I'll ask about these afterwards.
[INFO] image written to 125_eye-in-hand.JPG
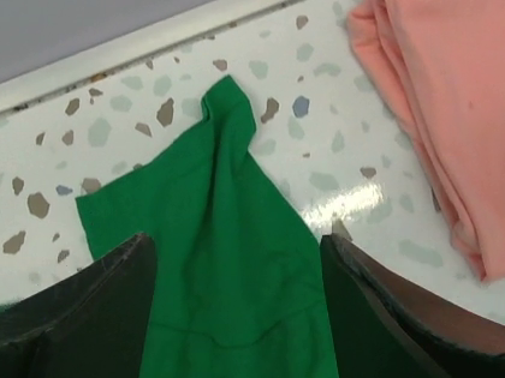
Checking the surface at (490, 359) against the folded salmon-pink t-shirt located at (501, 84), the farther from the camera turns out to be the folded salmon-pink t-shirt located at (501, 84).
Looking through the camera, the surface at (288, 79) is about 340 millimetres away.
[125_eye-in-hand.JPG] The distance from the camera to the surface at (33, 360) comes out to 63 millimetres.
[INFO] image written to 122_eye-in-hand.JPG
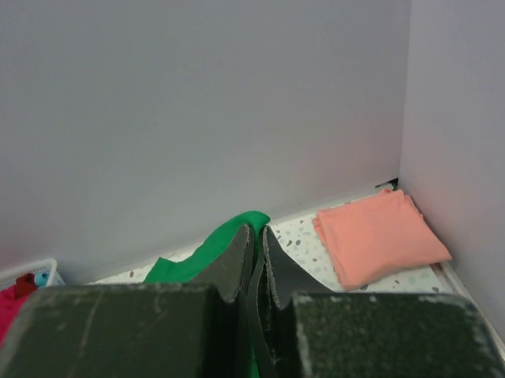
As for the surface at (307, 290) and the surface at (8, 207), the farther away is the surface at (8, 207).
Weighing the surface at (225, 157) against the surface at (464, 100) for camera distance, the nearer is the surface at (464, 100).
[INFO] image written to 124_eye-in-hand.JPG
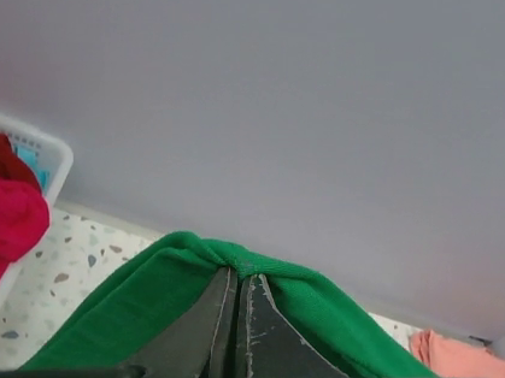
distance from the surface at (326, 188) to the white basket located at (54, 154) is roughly 406 millimetres
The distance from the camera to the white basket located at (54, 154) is 689 millimetres.
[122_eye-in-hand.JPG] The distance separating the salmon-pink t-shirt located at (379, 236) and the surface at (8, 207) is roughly 840 millimetres.
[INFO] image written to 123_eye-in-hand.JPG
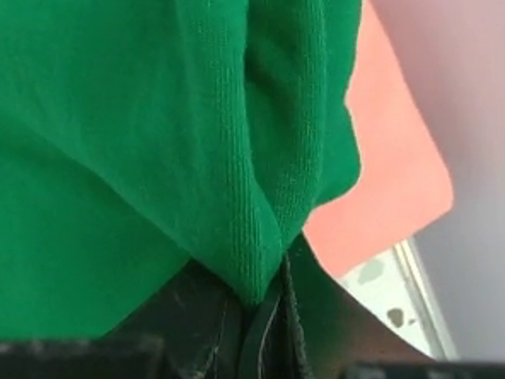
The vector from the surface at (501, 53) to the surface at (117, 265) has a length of 276 millimetres.
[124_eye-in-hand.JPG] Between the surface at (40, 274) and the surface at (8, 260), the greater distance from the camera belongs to the surface at (40, 274).
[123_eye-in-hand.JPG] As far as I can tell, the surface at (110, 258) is 156 millimetres from the camera.
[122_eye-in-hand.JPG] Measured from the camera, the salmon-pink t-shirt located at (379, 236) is 698 millimetres away.
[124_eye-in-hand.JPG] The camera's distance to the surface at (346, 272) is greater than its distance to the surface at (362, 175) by 166 millimetres.
